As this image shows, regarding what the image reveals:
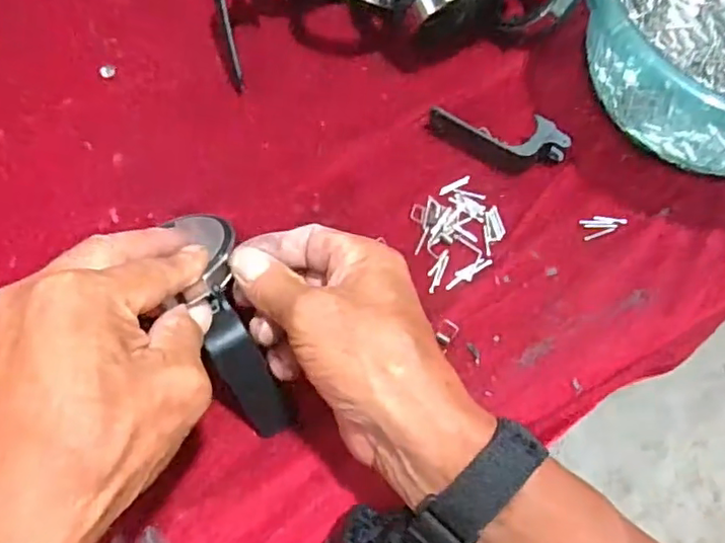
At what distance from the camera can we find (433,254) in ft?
1.243

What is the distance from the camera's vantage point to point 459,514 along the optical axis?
9.79 inches

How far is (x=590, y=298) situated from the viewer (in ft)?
1.202

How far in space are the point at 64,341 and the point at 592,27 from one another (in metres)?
0.373

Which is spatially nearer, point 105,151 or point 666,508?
point 105,151

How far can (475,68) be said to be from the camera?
43.3cm

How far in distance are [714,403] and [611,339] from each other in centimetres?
94.2

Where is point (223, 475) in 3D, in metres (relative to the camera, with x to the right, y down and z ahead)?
(-0.075, 0.112, 0.337)

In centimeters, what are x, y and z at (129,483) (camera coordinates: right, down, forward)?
(-8.8, 8.1, 23.6)

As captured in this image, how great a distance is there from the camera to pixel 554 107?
41.5 cm

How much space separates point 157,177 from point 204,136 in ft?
0.135

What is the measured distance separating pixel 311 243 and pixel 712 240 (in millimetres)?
248

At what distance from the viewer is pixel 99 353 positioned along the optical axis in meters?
0.239

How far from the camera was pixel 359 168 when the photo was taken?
1.322 ft

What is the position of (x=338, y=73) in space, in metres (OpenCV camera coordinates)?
(-0.016, -0.136, 0.435)

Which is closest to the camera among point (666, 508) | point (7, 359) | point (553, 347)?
point (7, 359)

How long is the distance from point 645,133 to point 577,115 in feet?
0.143

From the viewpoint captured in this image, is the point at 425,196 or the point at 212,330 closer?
the point at 212,330

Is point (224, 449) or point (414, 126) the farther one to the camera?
point (414, 126)

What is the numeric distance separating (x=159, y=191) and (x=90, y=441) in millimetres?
212

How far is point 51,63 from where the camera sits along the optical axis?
17.46 inches

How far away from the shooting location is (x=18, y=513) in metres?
0.216

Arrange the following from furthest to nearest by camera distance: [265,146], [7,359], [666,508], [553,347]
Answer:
1. [666,508]
2. [265,146]
3. [553,347]
4. [7,359]
